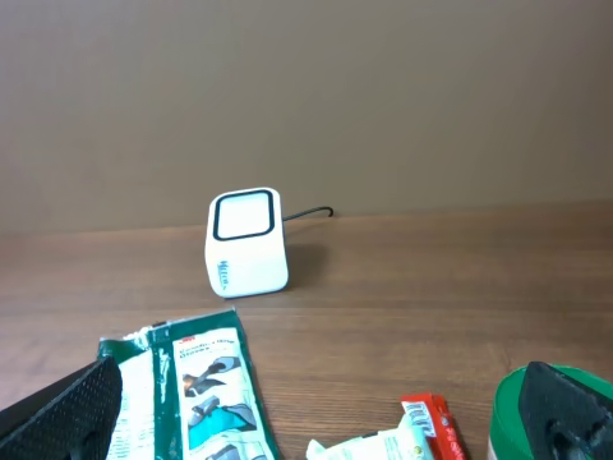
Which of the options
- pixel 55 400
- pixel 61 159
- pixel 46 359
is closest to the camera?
pixel 55 400

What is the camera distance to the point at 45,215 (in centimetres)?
74.3

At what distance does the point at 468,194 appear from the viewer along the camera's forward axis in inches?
23.30

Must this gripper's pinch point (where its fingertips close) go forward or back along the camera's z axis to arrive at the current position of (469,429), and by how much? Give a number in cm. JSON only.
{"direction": "forward", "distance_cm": 18.7}

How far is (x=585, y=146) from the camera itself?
53.3 cm

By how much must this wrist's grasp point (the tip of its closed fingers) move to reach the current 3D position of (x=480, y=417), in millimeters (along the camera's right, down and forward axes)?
(121, 99, 195)

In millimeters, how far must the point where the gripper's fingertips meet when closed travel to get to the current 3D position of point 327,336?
307

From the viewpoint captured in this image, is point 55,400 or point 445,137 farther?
point 445,137

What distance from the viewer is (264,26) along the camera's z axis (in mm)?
537

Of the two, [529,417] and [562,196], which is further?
[562,196]

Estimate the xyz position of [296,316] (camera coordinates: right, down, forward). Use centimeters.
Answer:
(-0.9, 8.9, 43.0)

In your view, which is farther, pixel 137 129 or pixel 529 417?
pixel 137 129

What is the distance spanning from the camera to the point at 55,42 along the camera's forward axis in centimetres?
59.7

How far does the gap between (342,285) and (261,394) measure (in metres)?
0.164

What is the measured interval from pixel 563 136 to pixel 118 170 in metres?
0.661

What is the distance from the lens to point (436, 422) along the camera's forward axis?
0.907 ft

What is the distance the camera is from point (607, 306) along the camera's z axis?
0.370 metres

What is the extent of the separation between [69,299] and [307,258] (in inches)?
11.94

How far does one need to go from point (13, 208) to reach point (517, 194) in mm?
840

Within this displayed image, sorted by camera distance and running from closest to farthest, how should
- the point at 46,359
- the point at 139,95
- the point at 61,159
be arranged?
the point at 46,359 → the point at 139,95 → the point at 61,159

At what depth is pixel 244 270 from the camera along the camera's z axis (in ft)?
1.516

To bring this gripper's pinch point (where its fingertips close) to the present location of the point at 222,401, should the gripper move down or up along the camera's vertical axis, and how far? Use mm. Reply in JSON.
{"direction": "down", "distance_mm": 96}

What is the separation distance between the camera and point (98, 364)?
0.089 m

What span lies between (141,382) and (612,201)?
24.48 inches

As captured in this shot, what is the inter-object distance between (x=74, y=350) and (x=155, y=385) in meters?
0.138

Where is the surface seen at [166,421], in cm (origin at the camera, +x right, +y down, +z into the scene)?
(-10.5, 14.5, 31.6)

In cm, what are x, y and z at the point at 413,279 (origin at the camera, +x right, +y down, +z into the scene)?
(12.0, 5.5, 45.9)
